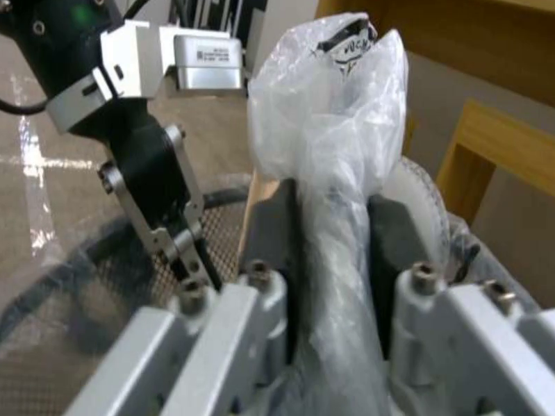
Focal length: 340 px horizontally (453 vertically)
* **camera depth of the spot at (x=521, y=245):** 108.4cm
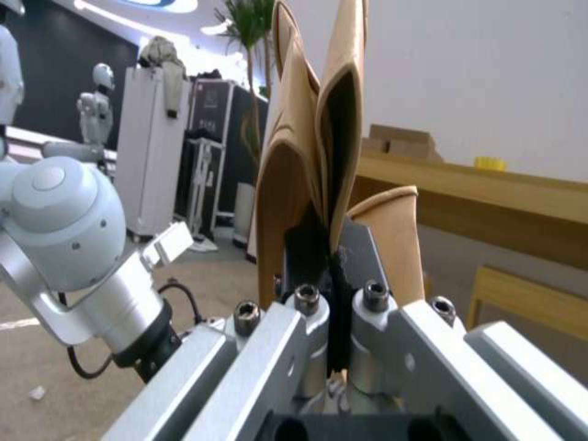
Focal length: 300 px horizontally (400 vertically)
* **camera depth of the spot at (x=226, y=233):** 309.4cm
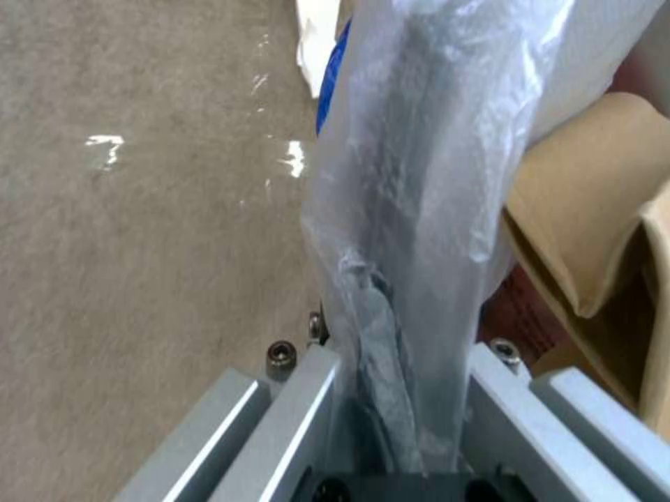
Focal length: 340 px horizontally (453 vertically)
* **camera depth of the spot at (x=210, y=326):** 38.8cm
